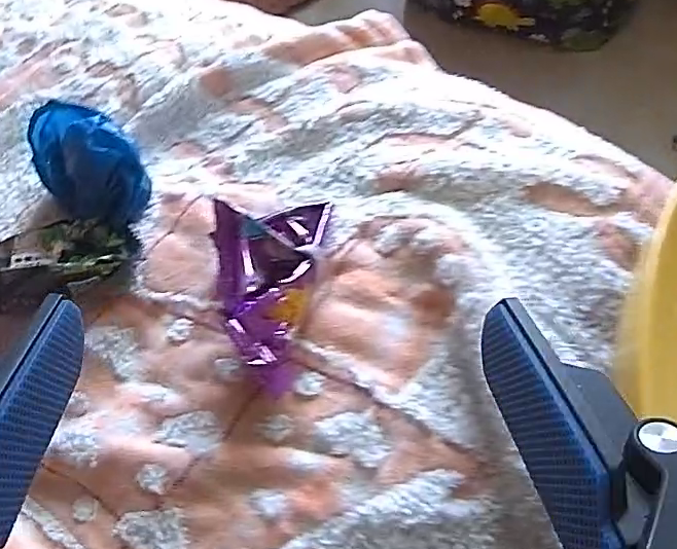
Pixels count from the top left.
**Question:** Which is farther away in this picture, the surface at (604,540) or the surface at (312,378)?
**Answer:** the surface at (312,378)

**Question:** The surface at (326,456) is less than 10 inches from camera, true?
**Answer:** yes

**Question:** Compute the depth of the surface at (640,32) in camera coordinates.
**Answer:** 42.1 inches

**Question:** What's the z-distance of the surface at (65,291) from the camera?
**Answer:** 9.3 inches

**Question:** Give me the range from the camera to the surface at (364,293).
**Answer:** 9.0 inches

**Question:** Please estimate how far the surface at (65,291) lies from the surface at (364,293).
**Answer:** 4.6 inches

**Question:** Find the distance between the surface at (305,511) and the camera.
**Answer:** 7.3 inches

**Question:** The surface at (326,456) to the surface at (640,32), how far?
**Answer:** 46.3 inches

